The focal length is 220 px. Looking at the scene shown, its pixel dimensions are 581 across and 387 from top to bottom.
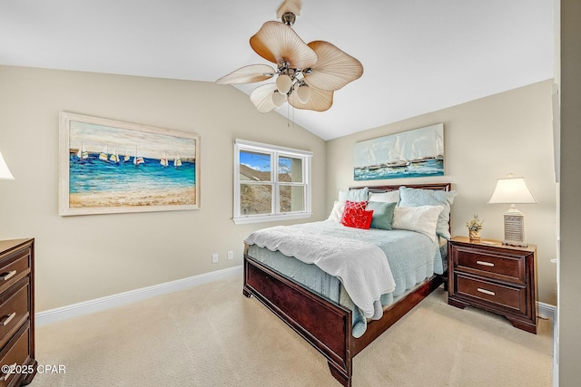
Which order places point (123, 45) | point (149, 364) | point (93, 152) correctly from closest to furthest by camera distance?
point (149, 364), point (123, 45), point (93, 152)

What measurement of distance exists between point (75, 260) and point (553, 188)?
467 centimetres

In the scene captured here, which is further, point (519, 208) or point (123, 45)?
point (519, 208)

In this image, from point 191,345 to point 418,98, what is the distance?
3.50 metres

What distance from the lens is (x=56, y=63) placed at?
6.55 feet

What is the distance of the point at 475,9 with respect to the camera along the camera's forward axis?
1.57m

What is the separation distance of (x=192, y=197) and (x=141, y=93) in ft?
4.22

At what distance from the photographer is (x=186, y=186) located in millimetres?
2801

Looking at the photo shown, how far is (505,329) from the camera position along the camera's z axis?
194 centimetres

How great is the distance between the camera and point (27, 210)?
1981mm

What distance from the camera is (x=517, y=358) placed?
63.5 inches

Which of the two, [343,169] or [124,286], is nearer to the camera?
[124,286]

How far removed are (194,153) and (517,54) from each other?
3392 millimetres

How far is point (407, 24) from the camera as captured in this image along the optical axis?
1.75m

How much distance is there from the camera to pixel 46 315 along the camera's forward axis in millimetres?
2049

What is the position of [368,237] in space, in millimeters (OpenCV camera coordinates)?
(746, 419, 2162)

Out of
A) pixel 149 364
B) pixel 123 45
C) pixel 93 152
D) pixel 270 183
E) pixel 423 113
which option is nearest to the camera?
pixel 149 364

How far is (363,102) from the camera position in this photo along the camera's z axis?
120 inches

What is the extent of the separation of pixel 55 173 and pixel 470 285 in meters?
4.10

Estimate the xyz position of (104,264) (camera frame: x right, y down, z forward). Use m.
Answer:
(-1.92, 0.73, 2.33)

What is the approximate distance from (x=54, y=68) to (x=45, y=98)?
29 cm

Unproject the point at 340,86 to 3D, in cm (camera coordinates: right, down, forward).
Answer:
(40, -86, 180)
